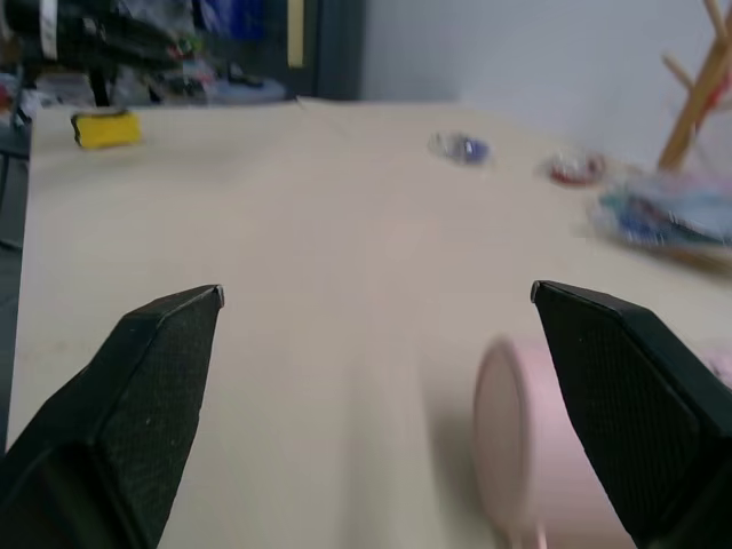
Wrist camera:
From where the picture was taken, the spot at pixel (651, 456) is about 6.3 centimetres away.
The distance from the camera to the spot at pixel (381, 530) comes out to 17.8 centimetres.
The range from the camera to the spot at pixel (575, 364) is 8.4 centimetres.
